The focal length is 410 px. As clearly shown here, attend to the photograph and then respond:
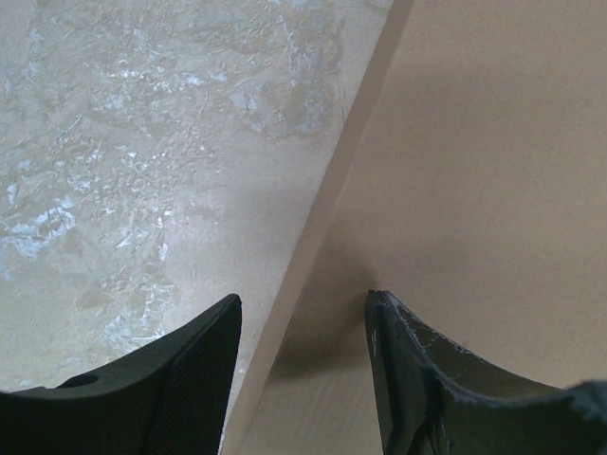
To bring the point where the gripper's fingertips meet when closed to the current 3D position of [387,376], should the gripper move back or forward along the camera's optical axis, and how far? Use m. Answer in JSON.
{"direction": "back", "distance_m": 0.044}

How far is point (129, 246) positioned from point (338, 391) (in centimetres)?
12.2

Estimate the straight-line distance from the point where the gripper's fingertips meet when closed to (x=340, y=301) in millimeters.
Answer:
11

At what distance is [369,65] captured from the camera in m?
0.199

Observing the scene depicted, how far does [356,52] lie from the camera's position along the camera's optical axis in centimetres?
20.2

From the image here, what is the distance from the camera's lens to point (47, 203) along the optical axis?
0.199 metres

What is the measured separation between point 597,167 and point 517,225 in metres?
0.040

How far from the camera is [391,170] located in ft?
0.479

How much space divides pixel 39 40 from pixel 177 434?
193 millimetres

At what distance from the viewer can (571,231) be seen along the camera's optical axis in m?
0.153

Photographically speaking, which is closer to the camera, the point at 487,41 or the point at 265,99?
the point at 487,41

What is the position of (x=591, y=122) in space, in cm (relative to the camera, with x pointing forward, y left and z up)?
(14.9, -11.2, 4.1)

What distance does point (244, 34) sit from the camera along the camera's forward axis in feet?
0.647

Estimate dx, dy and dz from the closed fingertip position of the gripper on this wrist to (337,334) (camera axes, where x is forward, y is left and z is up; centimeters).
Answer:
(0.3, -1.0, -1.4)

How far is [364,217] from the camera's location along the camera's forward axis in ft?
0.483

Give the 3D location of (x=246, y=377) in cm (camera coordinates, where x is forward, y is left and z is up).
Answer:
(21.3, 2.9, -7.8)

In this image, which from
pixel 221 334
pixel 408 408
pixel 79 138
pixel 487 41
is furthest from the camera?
pixel 79 138

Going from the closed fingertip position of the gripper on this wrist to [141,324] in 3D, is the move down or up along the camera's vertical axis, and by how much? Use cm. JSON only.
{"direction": "down", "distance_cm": 2.3}

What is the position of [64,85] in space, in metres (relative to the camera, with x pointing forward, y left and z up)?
(0.194, 0.109, 0.065)

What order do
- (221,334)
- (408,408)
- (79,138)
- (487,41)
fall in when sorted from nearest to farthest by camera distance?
(408,408)
(221,334)
(487,41)
(79,138)

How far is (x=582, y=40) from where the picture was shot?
14.6cm

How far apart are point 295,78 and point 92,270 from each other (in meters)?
0.136

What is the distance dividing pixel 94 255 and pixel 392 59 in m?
0.162

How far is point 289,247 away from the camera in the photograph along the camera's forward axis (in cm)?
20.9

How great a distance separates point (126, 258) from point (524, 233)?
18.0 centimetres

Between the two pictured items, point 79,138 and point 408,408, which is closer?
point 408,408

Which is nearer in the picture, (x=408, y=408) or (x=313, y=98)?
(x=408, y=408)
